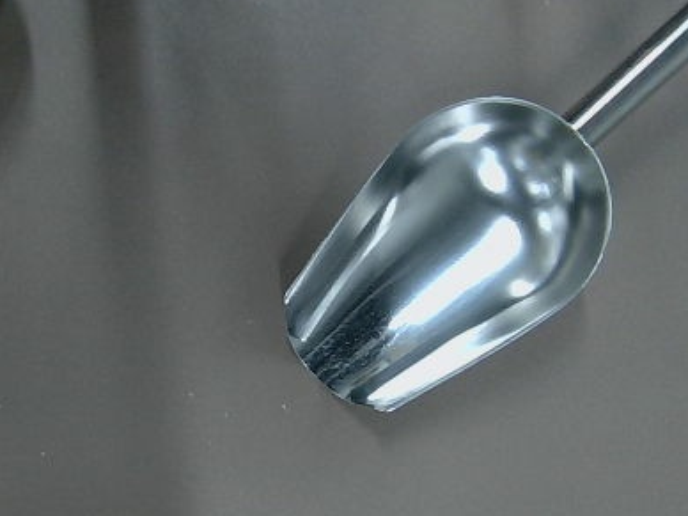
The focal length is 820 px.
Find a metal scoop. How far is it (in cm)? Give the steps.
Position in the image: (454, 256)
Opposite edges: (466, 101), (608, 242)
Size in the image = sqrt((608 - 466)^2 + (242 - 101)^2) = 200 px
Actual size ≈ 8.3 cm
Distance = focal length * actual size / size in the image = 820 * 8.3 / 200 = 34.0 cm
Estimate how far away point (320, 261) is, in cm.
37.4
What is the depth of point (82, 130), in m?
0.392
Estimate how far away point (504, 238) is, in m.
0.360
